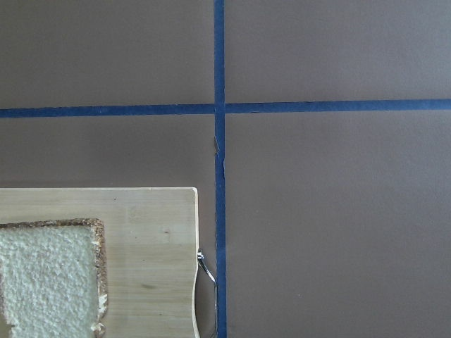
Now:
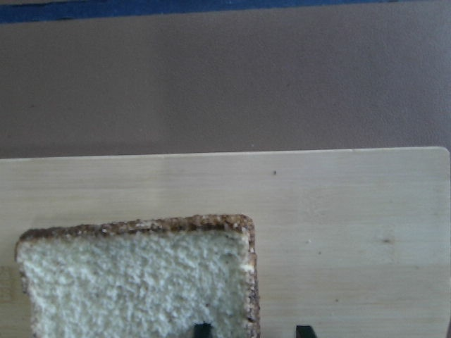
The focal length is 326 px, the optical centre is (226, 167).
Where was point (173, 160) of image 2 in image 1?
[67, 191]
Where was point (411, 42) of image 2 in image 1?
[187, 135]
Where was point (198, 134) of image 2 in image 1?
[83, 178]
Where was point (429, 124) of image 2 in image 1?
[195, 175]
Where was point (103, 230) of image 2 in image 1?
[30, 225]
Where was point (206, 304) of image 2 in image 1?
[77, 259]
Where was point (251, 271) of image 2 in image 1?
[97, 244]
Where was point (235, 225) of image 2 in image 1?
[87, 223]
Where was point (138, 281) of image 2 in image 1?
[46, 248]
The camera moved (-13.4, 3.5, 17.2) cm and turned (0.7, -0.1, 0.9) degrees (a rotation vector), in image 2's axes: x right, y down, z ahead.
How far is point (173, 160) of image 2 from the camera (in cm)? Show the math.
In image 1: (67, 191)
Lens distortion: small
With the camera's turn undone = (67, 191) rotated by (-0.7, 0.1, -0.9) degrees = (68, 197)
Parallax in x = 68 - 173 = -105 px
Pixels from centre = 68 - 226 = -158 px
Depth = (focal length * move right - pixels from centre * move ahead) / parallax = (326 * (-13.4) - (-158) * 17.2) / (-105) = (-4368.4 - (-2717.6)) / (-105) = -1650.8 / (-105) = 15.7 cm
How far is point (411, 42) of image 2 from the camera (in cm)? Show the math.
In image 1: (187, 135)
Lens distortion: small
With the camera's turn undone = (187, 135) rotated by (-0.7, 0.1, -0.9) degrees = (187, 140)
Parallax in x = 187 - 411 = -224 px
Pixels from centre = 187 - 226 = -39 px
Depth = (focal length * move right - pixels from centre * move ahead) / parallax = (326 * (-13.4) - (-39) * 17.2) / (-224) = (-4368.4 - (-670.8)) / (-224) = -3697.6 / (-224) = 16.5 cm
